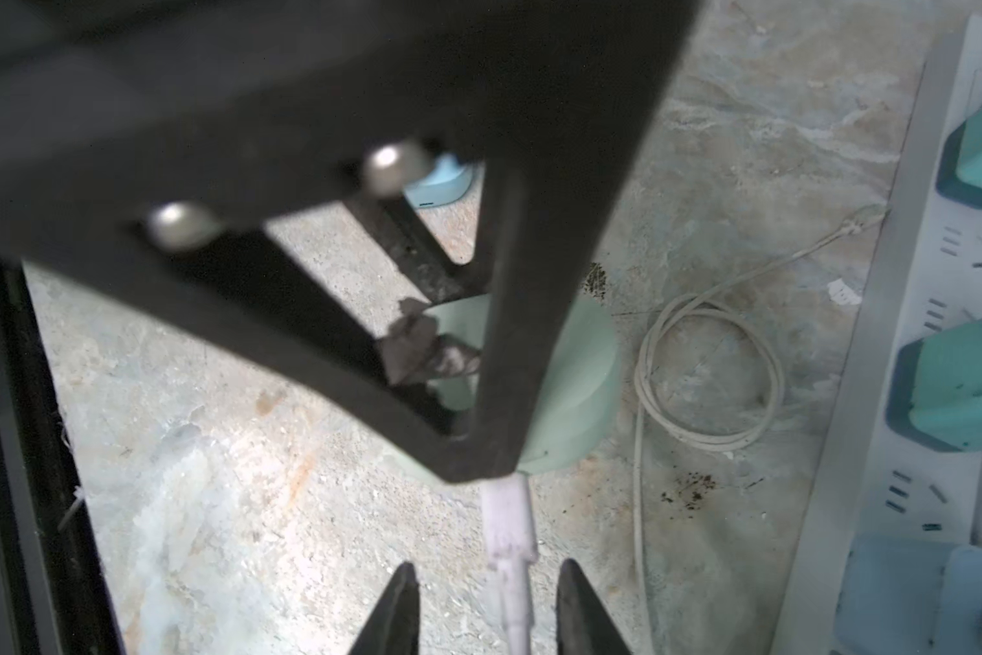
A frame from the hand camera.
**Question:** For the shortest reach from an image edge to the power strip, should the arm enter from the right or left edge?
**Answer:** right

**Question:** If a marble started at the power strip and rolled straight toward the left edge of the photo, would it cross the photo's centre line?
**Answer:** yes

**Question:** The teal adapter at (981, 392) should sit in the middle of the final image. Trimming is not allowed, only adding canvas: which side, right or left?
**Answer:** right

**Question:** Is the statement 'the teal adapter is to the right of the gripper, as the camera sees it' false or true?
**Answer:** true

